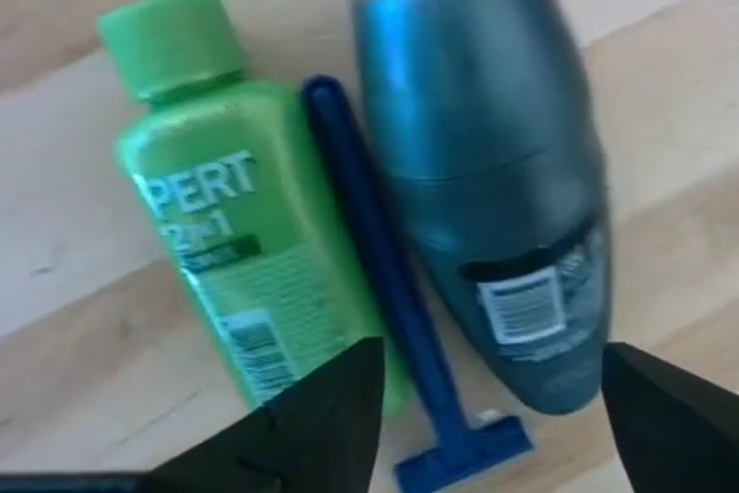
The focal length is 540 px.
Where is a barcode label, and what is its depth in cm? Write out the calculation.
Position in the image: (525, 298)
Edge pixels: (488, 317), (561, 299)
Size in the image = √((561 − 488)² + (317 − 299)²) = 75 px
Actual size ≈ 1.6 cm
Distance from the camera = focal length × actual size ÷ size in the image = 540 × 1.6 ÷ 75 = 11.5 cm
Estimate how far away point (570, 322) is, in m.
0.122
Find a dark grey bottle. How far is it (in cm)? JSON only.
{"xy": [476, 85], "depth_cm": 8.8}
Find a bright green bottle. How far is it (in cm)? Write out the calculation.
Position in the image: (217, 155)
Edge pixels: (166, 244), (326, 182)
Size in the image = √((326 − 166)² + (244 − 182)²) = 172 px
Actual size ≈ 3.3 cm
Distance from the camera = focal length × actual size ÷ size in the image = 540 × 3.3 ÷ 172 = 10.4 cm
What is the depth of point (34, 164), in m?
0.115
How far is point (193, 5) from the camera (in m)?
0.096
